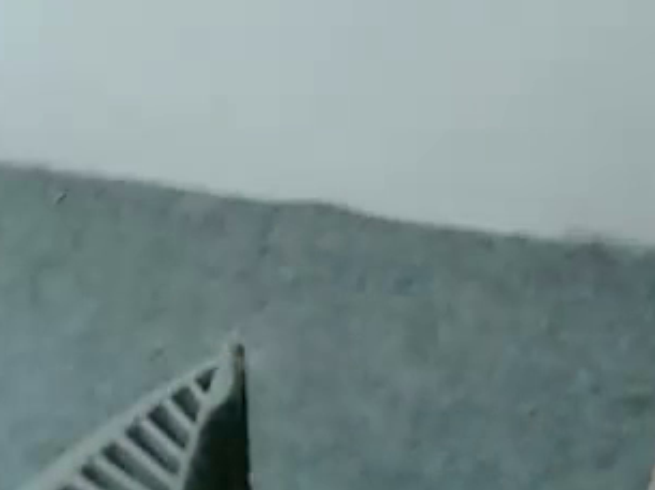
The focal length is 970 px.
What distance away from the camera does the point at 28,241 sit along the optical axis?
0.489 m

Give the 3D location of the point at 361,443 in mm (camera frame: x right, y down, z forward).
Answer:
(14, 81, 397)

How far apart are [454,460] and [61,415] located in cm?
16.4

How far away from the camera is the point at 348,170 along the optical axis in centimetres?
57.2

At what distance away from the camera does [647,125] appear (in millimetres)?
504

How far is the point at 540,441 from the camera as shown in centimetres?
39.8

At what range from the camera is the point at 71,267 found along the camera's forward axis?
1.563ft

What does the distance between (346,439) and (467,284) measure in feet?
0.357

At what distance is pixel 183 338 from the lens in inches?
17.37

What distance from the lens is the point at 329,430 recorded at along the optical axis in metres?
0.401

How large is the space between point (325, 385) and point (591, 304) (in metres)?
0.136

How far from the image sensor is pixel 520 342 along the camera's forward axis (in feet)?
1.439

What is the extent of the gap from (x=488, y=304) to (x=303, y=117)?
6.57 inches

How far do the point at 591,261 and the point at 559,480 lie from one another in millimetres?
134

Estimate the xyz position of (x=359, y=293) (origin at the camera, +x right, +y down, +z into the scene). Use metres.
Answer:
(0.015, 0.023, 0.461)

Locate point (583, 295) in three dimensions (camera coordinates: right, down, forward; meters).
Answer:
(0.122, 0.024, 0.462)

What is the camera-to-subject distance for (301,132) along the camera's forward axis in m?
0.562

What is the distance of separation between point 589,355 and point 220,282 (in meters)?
0.175
